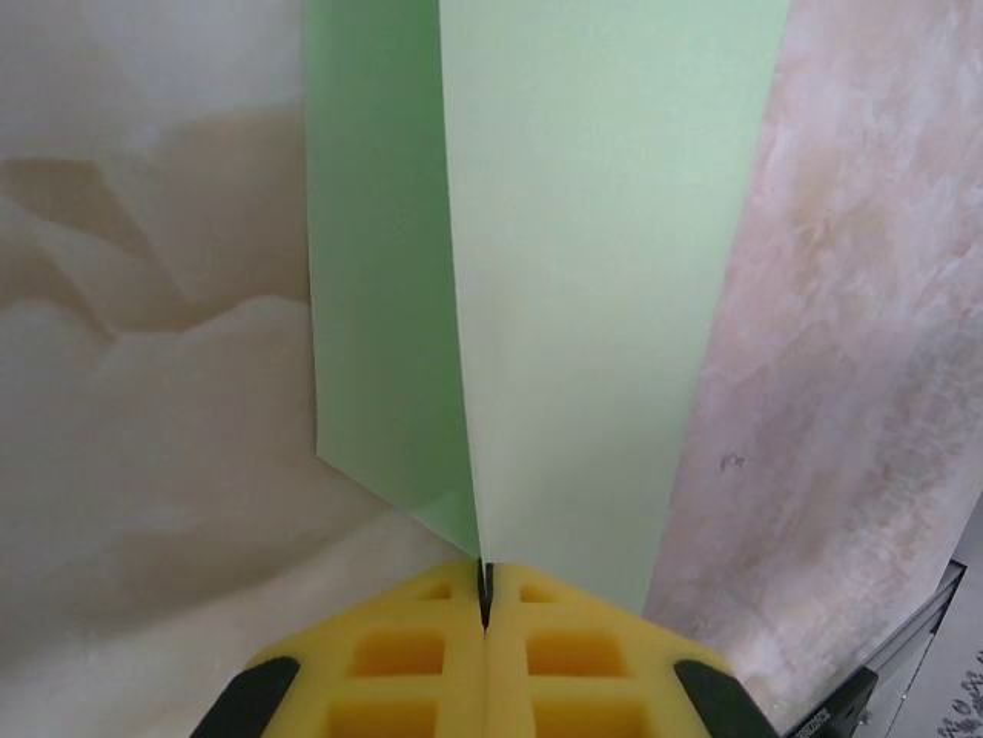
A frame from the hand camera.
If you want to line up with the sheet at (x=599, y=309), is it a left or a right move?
Compared with the jaws, the sheet at (x=599, y=309) is off to the right.
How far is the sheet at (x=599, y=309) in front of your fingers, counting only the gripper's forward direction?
To be level with the sheet at (x=599, y=309), the gripper must still advance 0.046 m.
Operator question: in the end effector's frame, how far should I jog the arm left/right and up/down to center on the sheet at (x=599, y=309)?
In the end effector's frame, pointing the fingers straight at the sheet at (x=599, y=309) calls for a shift of 0.023 m to the right and 0.030 m up.
